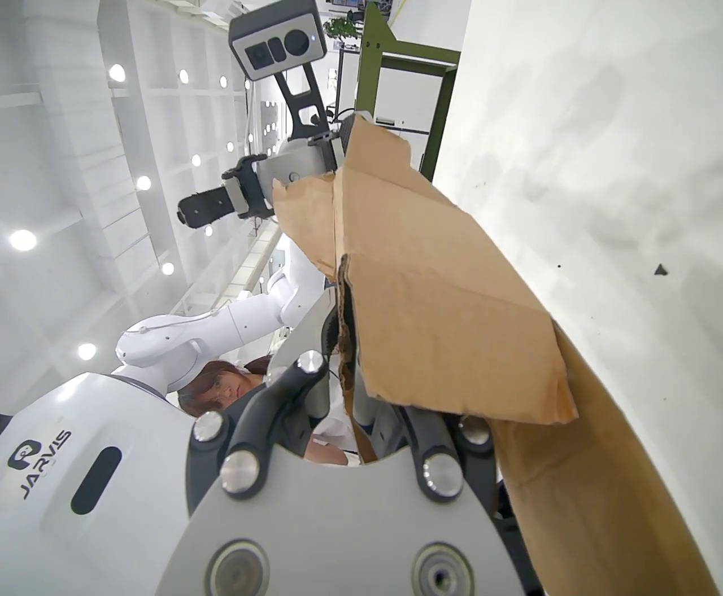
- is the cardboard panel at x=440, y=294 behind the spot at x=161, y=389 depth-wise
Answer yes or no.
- No
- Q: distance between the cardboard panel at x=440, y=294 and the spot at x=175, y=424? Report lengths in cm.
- 42.5 cm
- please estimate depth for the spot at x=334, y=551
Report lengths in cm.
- 4.7 cm
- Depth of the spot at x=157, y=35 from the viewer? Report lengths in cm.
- 373.5 cm
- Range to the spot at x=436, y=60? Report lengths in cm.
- 64.3 cm
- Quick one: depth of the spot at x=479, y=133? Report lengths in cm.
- 38.3 cm
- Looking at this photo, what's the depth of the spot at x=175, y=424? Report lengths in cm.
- 35.9 cm
